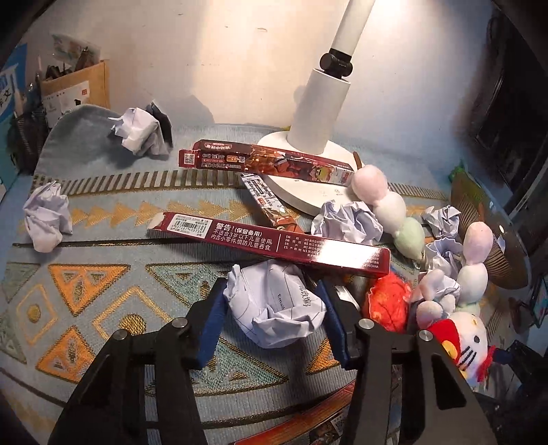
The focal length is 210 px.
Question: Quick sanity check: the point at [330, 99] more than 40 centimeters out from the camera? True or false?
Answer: False

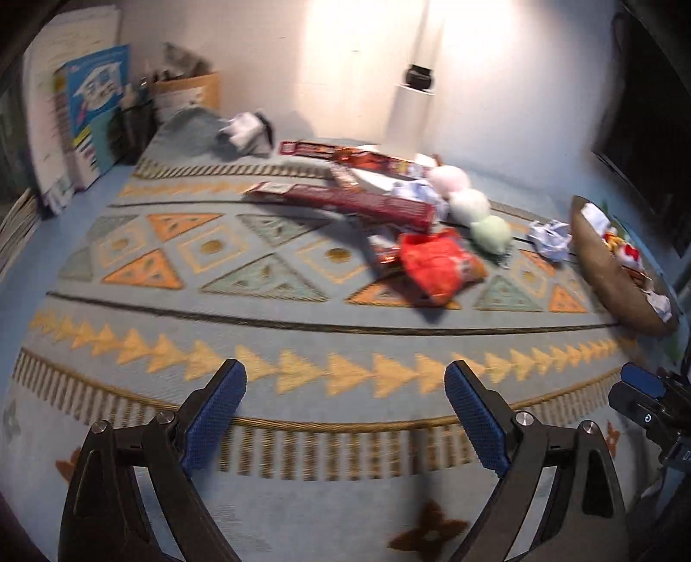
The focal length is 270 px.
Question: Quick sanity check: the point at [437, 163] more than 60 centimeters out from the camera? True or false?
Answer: False

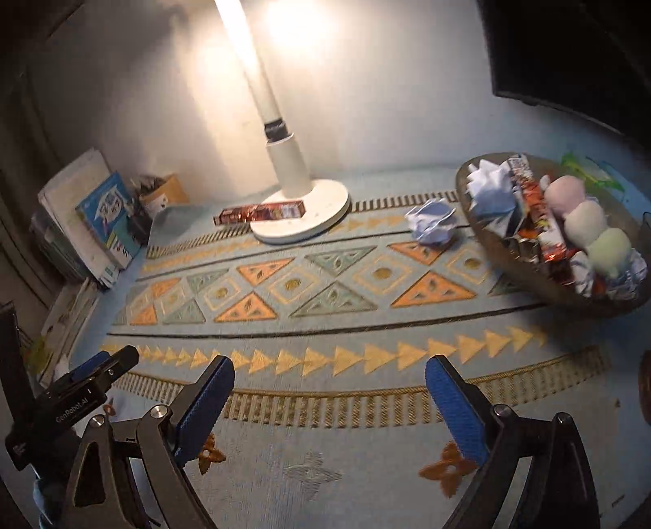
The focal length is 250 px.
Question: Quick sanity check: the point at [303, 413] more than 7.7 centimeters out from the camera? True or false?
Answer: True

